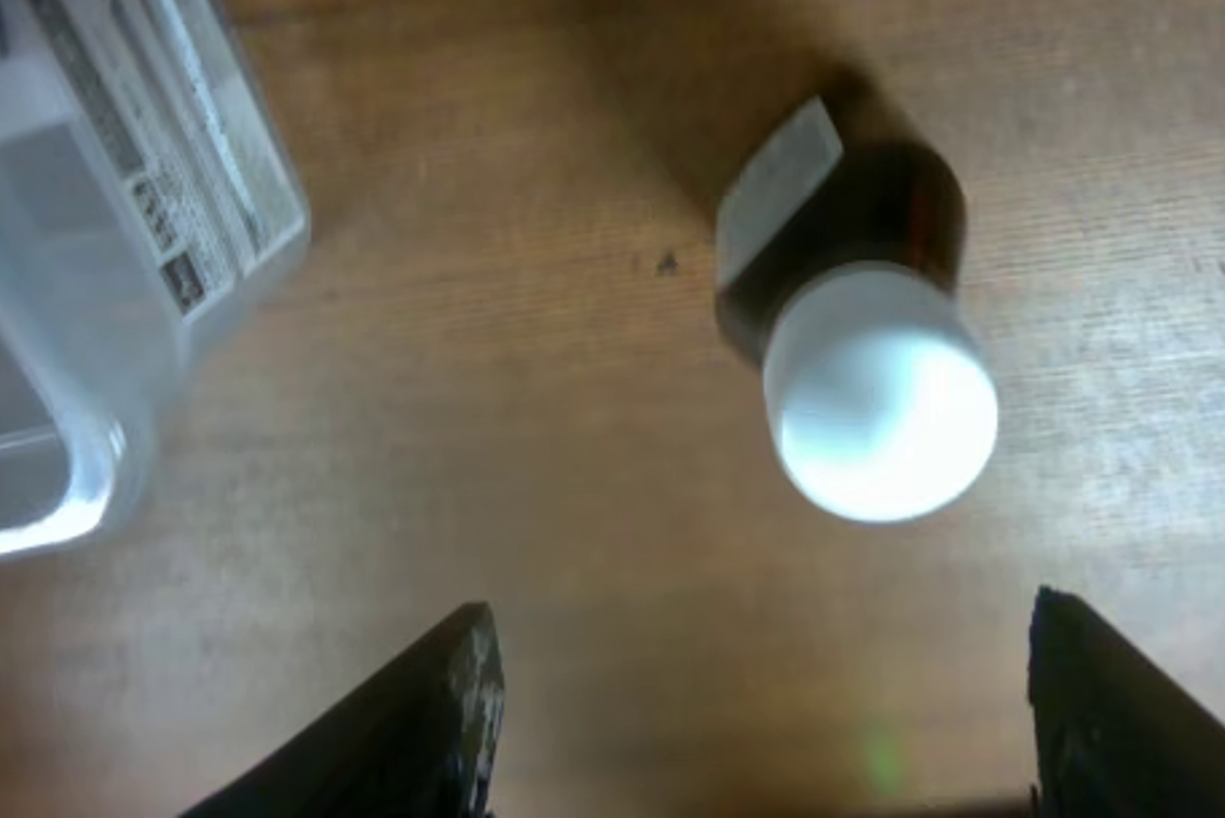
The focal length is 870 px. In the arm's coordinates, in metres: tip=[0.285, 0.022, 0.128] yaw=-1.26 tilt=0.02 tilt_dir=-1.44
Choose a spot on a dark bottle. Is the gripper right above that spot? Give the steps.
Dark bottle: pixel (843, 205)
Where the gripper would land: (727, 347)
Gap right in the picture ≈ 0.018 m
Gap up in the picture ≈ 0.031 m
Picture right, in the arm's axes = (cos(yaw), sin(yaw)) = (cos(-1.26), sin(-1.26)) = (0.306, -0.952)
Picture up, in the arm's axes = (-sin(yaw), cos(yaw)) = (0.952, 0.306)
Move = gap right * picture right + gap up * picture up = 0.018 * (0.306, -0.952) + 0.031 * (0.952, 0.306) = (0.035, -0.008) m
Goal = tip + move = (0.285, 0.022) + (0.035, -0.008) = (0.320, 0.014) m
Distance to move = sqrt(0.035^2 + (-0.008)^2) = 0.036 m
Lined up (within 0.02 m)? 0.036 >= 0.02, so no
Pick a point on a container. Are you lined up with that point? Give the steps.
Container: pixel (100, 223)
Where the gripper would land: (727, 347)
Gap right in the picture ≈ -0.102 m
Gap up in the picture ≈ 0.029 m
Picture right, in the arm's axes = (cos(yaw), sin(yaw)) = (cos(-1.26), sin(-1.26)) = (0.306, -0.952)
Picture up, in the arm's axes = (-sin(yaw), cos(yaw)) = (0.952, 0.306)
Move = gap right * picture right + gap up * picture up = -0.102 * (0.306, -0.952) + 0.029 * (0.952, 0.306) = (-0.004, 0.106) m
Goal = tip + move = (0.285, 0.022) + (-0.004, 0.106) = (0.281, 0.128) m
Distance to move = sqrt((-0.004)^2 + 0.106^2) = 0.106 m
Lined up (within 0.02 m)? 0.106 >= 0.02, so no
